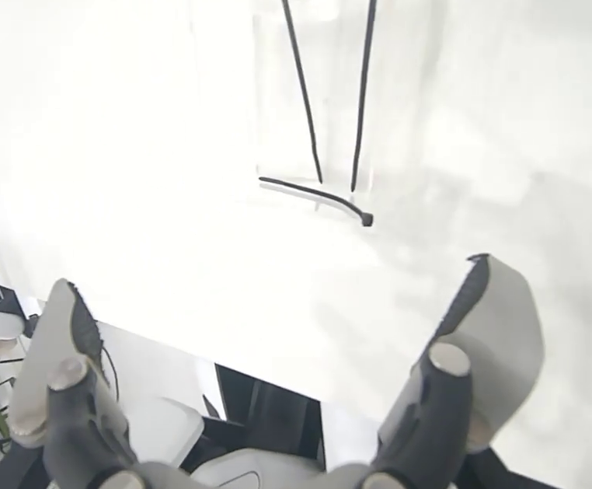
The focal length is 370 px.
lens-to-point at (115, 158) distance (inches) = 11
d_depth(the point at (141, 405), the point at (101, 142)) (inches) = 10
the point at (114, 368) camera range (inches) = 85
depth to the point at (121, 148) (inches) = 11
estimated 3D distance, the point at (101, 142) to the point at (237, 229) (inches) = 6
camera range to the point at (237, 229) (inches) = 9
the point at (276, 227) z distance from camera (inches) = 9
